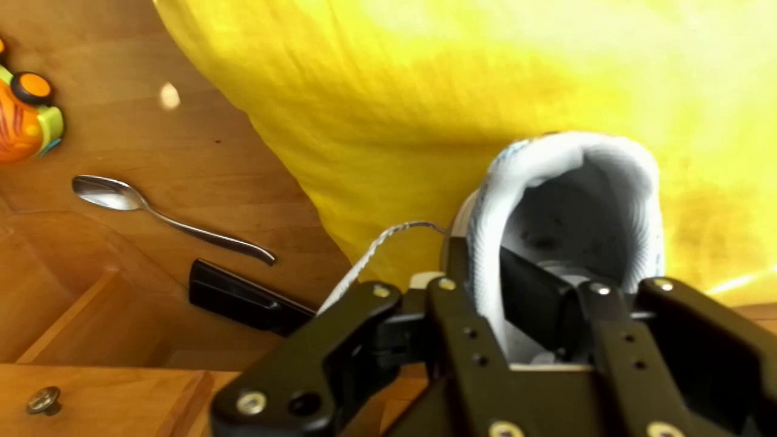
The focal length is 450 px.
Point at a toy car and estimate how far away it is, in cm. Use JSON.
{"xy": [31, 119], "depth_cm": 38.2}
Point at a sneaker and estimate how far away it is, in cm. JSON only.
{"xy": [562, 205], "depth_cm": 16.8}
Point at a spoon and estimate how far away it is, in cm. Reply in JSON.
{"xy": [104, 192], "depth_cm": 44.2}
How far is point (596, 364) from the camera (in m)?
0.090
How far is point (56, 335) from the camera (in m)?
0.435
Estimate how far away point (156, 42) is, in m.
0.354
